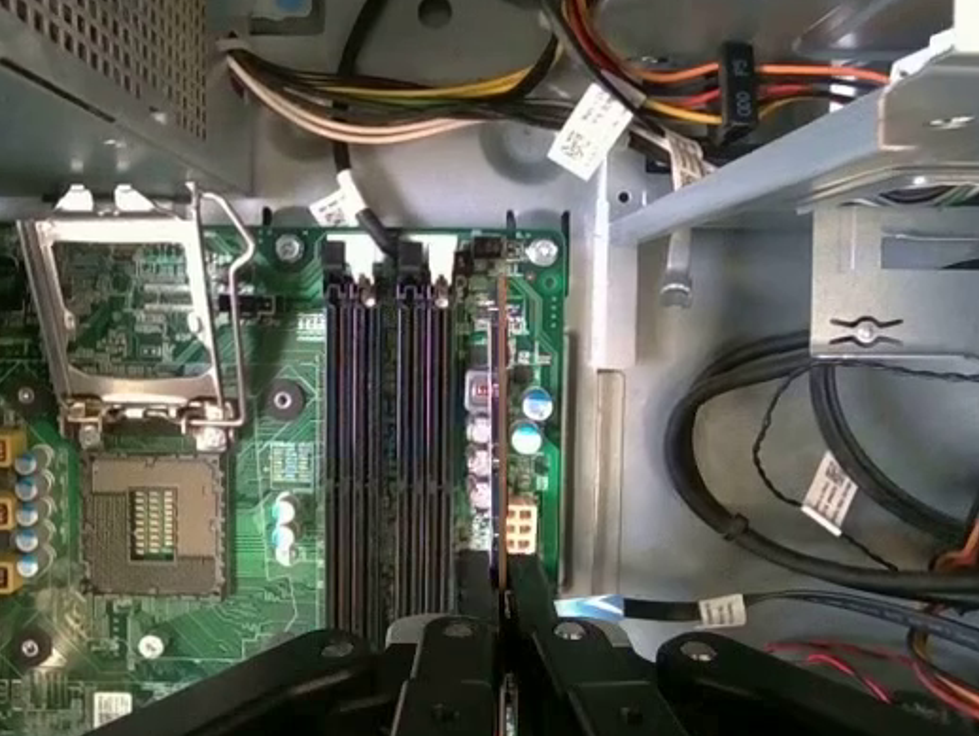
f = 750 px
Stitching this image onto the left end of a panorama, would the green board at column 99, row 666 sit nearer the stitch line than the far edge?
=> no
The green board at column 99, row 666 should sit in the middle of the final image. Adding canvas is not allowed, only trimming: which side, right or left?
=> right
